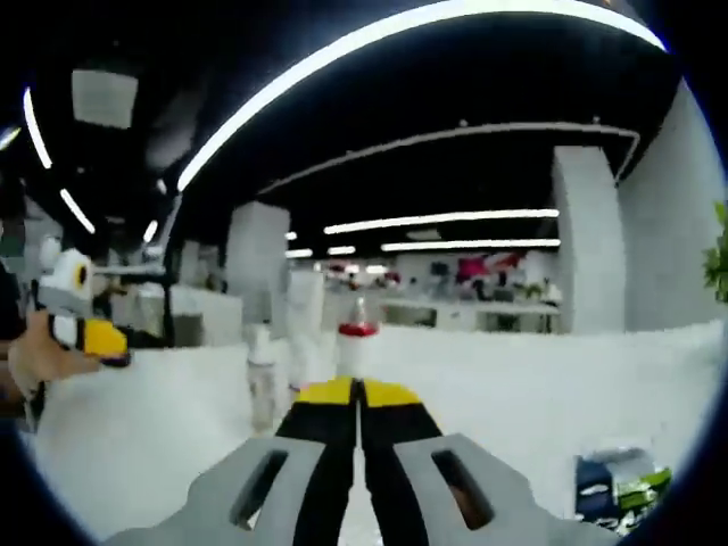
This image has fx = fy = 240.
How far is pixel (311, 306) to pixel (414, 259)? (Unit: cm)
Best guess: 490 cm.
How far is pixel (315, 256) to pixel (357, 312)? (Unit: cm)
Best guess: 491 cm.
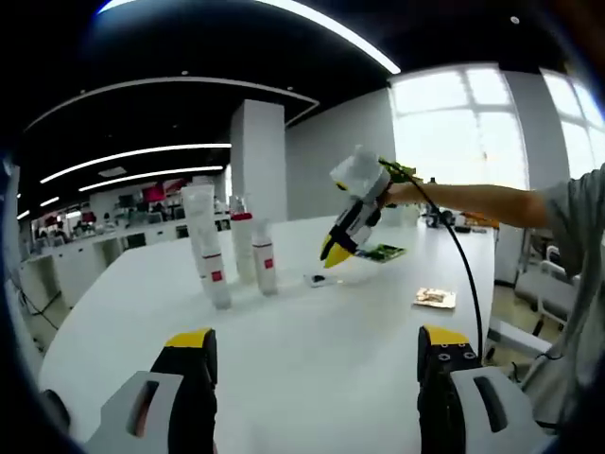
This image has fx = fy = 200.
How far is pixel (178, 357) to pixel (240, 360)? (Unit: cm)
Best guess: 12 cm.
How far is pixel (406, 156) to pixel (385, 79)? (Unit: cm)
Best guess: 126 cm.
